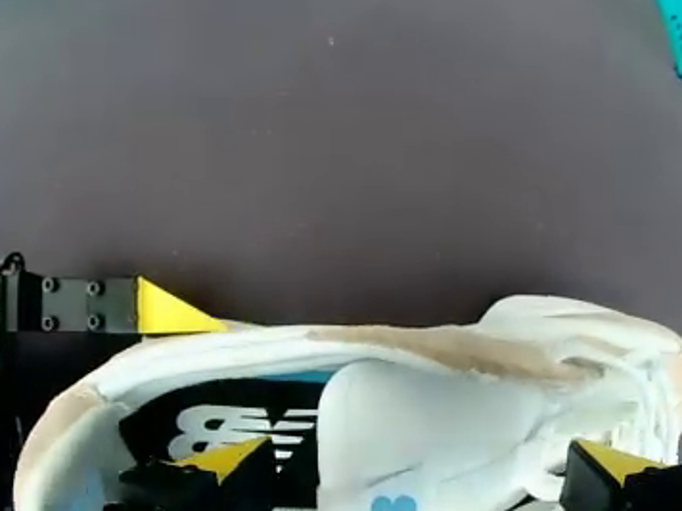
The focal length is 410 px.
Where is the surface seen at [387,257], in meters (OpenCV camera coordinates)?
(0.022, 0.001, 0.191)

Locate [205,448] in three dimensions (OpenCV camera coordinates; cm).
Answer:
(-5.4, 7.0, 13.4)

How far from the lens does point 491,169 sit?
20.3 cm

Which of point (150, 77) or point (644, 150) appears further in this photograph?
point (644, 150)

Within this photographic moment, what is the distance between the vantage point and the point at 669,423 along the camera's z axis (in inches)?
4.86

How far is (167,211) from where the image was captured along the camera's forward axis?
0.18 metres

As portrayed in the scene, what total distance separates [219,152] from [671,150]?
31.0 centimetres

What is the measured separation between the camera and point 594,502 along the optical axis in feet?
0.22

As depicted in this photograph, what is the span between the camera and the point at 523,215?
7.93 inches

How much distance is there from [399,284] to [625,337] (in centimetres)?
10.7

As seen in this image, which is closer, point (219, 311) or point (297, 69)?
point (219, 311)

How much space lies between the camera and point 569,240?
20.2cm

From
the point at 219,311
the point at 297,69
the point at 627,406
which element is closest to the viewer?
the point at 627,406

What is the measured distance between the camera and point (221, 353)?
0.321ft

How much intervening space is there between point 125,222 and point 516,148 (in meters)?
0.21

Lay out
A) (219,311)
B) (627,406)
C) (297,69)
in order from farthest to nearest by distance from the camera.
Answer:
(297,69) > (219,311) > (627,406)

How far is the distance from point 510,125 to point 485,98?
0.02m

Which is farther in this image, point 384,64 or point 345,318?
point 384,64

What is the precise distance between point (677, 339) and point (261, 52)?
0.848 feet

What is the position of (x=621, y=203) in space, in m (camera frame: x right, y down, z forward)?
(0.175, -0.038, 0.211)

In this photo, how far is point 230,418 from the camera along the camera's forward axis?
0.13 meters

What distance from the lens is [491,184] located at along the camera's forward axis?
0.662ft

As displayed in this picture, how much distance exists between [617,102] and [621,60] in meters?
0.05
